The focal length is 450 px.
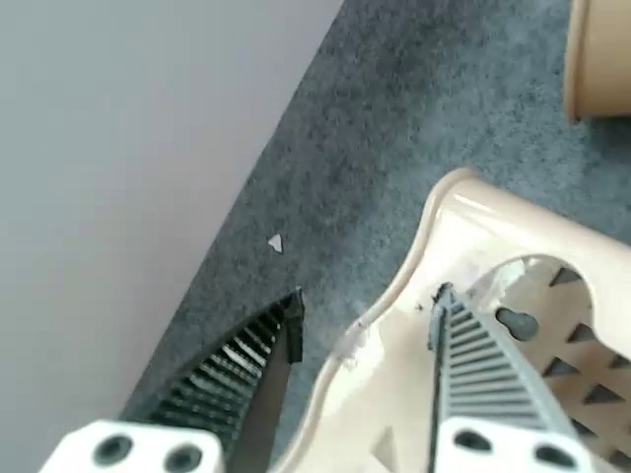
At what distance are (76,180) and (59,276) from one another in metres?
0.074

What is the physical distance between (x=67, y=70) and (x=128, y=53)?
34 mm

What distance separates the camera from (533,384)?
0.287ft

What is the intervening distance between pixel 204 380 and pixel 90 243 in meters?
0.240

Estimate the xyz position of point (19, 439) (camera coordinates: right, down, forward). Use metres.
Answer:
(-0.231, 0.166, 0.360)

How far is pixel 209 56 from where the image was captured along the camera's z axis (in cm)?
27.2

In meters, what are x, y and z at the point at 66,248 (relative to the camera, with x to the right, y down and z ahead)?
(-0.157, 0.011, 0.295)

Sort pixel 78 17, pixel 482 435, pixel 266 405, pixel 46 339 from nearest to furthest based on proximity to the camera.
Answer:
pixel 482 435, pixel 266 405, pixel 78 17, pixel 46 339

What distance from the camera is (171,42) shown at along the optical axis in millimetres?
257

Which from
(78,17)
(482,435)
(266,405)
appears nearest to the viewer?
(482,435)

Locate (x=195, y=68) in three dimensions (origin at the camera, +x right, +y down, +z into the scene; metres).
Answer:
(-0.067, -0.099, 0.272)

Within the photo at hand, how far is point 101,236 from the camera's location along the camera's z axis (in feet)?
0.984

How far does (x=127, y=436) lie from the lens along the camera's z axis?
75mm

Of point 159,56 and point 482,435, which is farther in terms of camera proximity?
point 159,56

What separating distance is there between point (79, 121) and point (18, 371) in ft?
0.653

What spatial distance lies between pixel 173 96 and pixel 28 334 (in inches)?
7.87

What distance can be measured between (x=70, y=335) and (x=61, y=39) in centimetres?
20.7

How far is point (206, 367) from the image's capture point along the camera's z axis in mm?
98

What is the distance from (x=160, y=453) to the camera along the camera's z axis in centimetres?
7.1

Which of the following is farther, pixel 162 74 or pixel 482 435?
pixel 162 74

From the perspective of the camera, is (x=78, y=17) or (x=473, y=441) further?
(x=78, y=17)

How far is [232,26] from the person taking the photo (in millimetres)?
269

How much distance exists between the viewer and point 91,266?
0.310 meters
